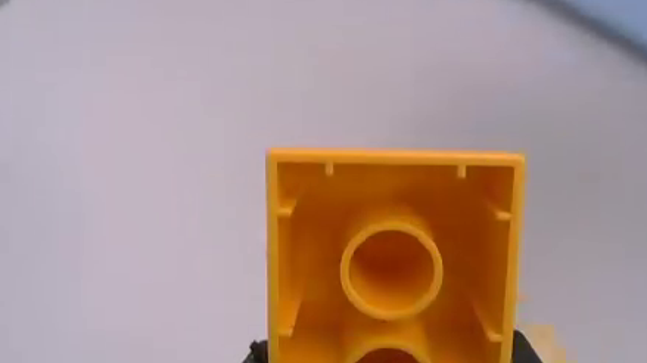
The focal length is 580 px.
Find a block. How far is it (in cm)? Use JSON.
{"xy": [395, 244], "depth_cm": 8.3}
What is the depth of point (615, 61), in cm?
47.7
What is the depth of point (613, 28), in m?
0.50
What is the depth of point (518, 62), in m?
0.45
